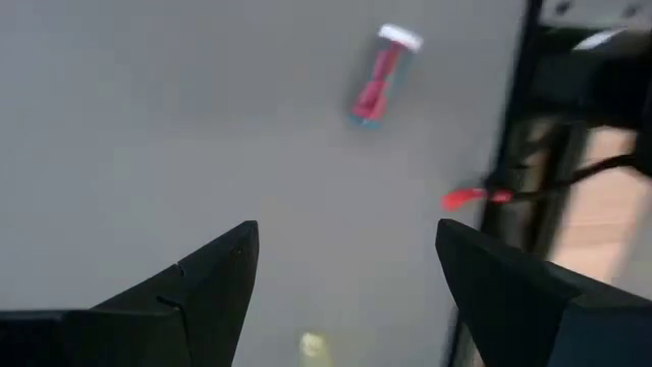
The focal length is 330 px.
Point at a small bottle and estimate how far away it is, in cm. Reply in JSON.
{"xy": [399, 42], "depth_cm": 21.6}
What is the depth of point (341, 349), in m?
0.316
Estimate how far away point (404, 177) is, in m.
0.257
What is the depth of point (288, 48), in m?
0.207
